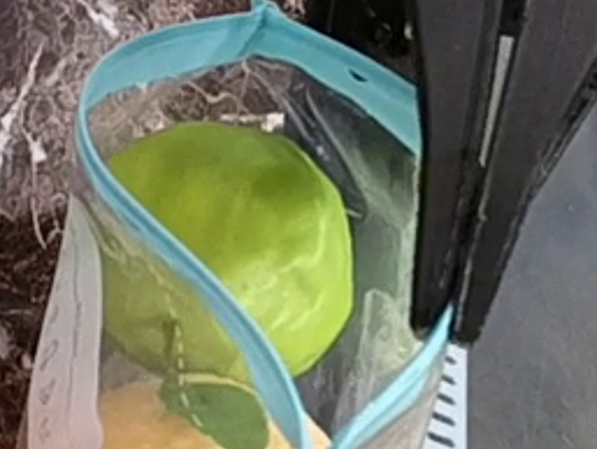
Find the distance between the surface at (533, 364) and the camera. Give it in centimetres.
about 42.6 centimeters
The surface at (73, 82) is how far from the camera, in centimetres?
about 30.4 centimeters
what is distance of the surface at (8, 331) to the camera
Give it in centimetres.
about 24.5 centimeters
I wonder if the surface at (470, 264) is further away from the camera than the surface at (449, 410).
nope
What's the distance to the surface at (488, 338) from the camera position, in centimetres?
about 40.9 centimeters
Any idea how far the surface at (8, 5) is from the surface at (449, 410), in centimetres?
about 26.2 centimeters
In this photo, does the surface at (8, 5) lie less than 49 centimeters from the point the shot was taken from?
yep
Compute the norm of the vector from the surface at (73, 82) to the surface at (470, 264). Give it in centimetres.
about 22.5 centimeters
